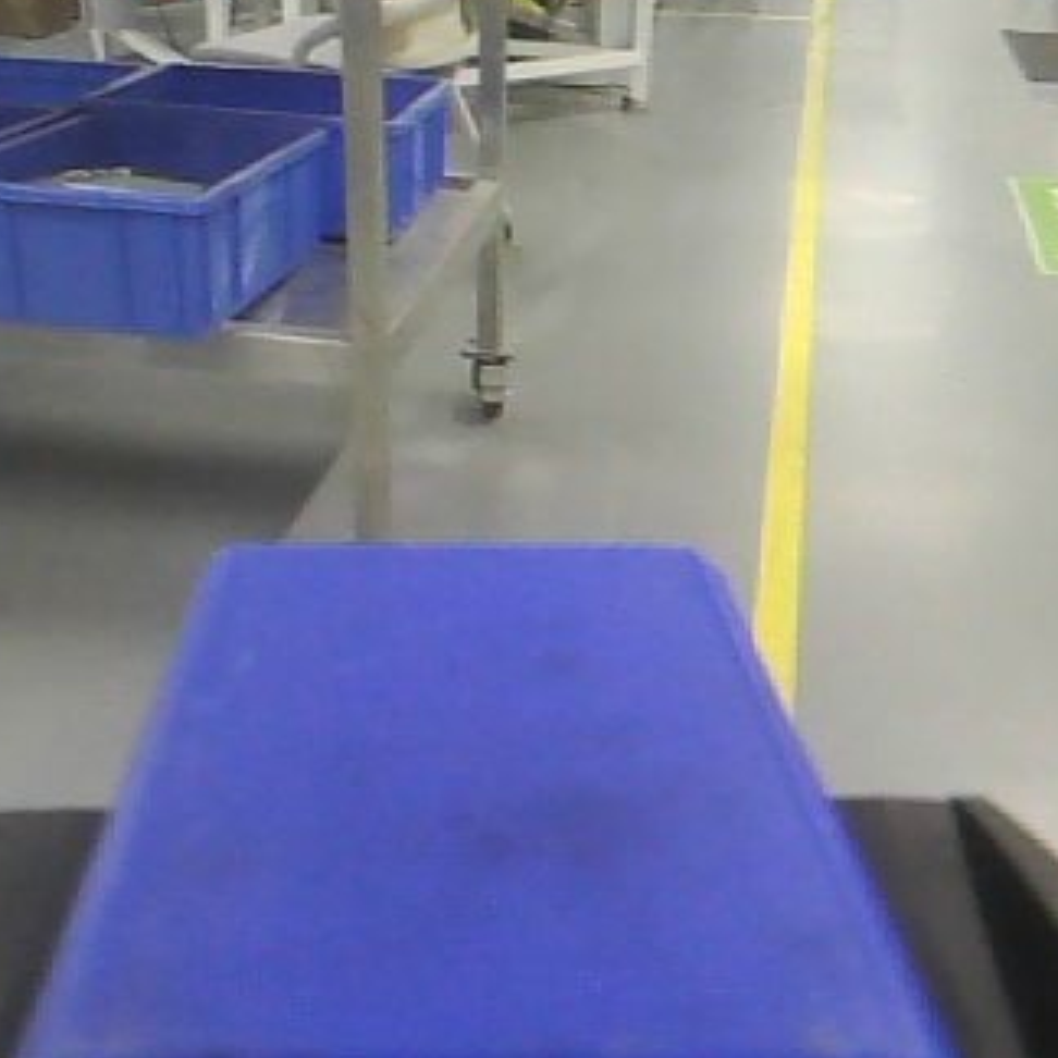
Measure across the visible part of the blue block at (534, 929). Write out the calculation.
Physical size: about 3.9 cm
Opposite edges: (70, 929), (893, 929)
Apparent size = 893 - 70 = 823 px
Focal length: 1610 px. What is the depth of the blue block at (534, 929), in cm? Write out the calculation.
Distance = focal length * physical size / apparent size = 1610 * 3.9 / 823 = 7.6 cm
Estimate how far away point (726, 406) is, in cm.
254.4
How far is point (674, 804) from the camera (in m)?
0.088
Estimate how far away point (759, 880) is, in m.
0.081
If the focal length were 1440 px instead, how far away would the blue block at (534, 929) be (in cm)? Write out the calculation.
Distance = focal length * physical size / apparent size = 1440 * 3.9 / 823 = 6.8 cm
